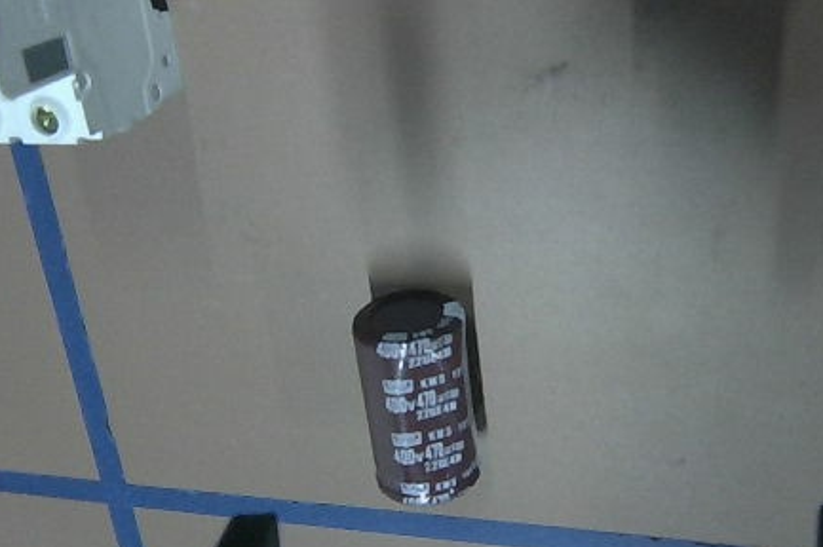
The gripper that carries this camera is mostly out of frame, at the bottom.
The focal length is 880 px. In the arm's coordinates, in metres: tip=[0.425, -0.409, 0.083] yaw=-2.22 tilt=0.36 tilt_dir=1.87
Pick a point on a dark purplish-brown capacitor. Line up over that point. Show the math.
Dark purplish-brown capacitor: at (411, 333)
Spot straight below the gripper: (586, 309)
Error right in the picture ≈ -0.042 m
Error up in the picture ≈ 0.002 m
Picture right, in the arm's axes = (cos(yaw), sin(yaw)) = (cos(-2.22), sin(-2.22)) = (-0.605, -0.797)
Picture up, in the arm's axes = (-sin(yaw), cos(yaw)) = (0.797, -0.605)
Move = error right · picture right + error up · picture up = -0.042 · (-0.605, -0.797) + 0.002 · (0.797, -0.605) = (0.027, 0.032) m
New position = tip + move = (0.425, -0.409) + (0.027, 0.032) = (0.452, -0.377) m
Length of the move = √(0.027² + 0.032²) = 0.042 m
Lined up already (within 0.02 m)? 0.042 ≥ 0.02, so no
